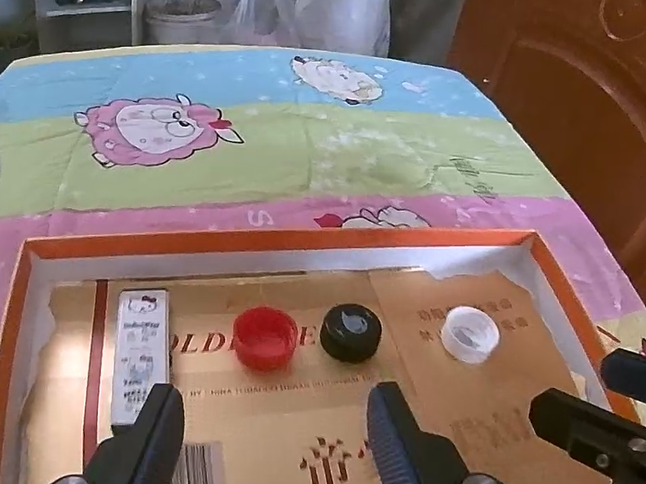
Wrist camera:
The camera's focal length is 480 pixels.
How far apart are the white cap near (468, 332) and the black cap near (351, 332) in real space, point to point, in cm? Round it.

6 centimetres

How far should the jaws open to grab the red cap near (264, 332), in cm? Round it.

3 centimetres

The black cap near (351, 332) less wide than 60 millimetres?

yes

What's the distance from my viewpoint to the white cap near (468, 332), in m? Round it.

0.24 metres

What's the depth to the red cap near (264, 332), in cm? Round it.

23 centimetres

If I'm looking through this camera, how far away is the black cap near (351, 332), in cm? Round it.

23 centimetres

